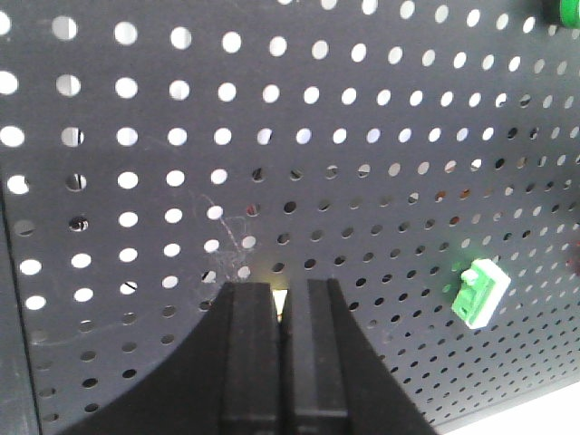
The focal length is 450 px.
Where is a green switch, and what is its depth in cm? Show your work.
Position in the image: (486, 283)
Edge pixels: (463, 320), (494, 262)
Apparent size = √((494 - 463)² + (320 - 262)²) = 66 px
True size ≈ 3.9 cm
Distance = focal length · true size / apparent size = 450 · 3.9 / 66 = 26.6 cm
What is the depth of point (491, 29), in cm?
18.1
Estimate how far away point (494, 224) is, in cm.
24.8
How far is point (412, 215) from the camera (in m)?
0.219
